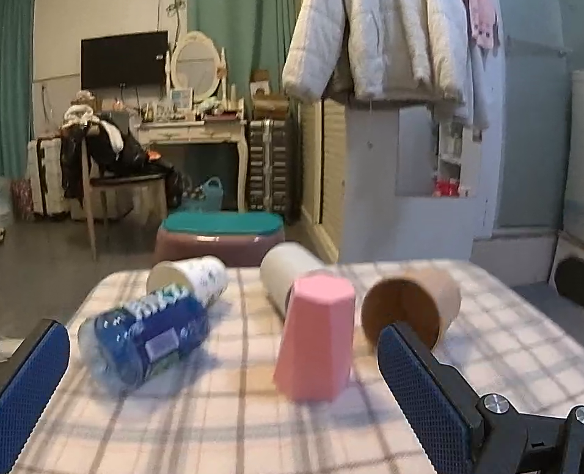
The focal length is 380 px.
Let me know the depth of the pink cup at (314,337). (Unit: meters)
0.28 metres
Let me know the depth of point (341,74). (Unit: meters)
1.13 metres
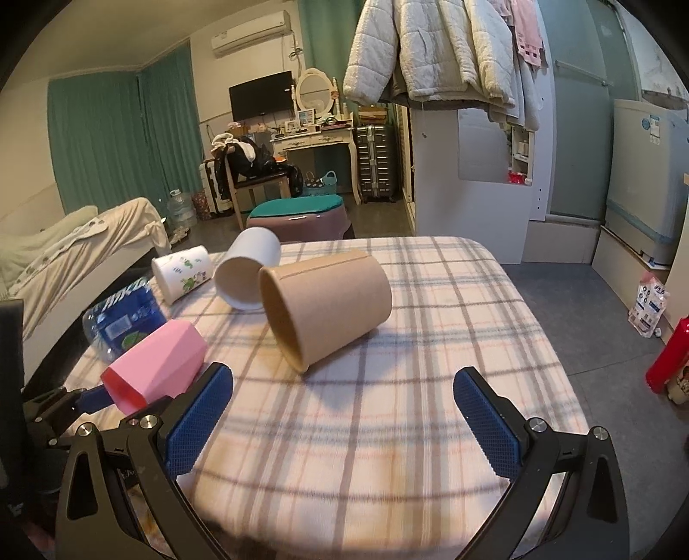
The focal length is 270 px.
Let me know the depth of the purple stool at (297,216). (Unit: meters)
0.74 metres
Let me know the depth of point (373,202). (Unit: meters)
2.33 metres
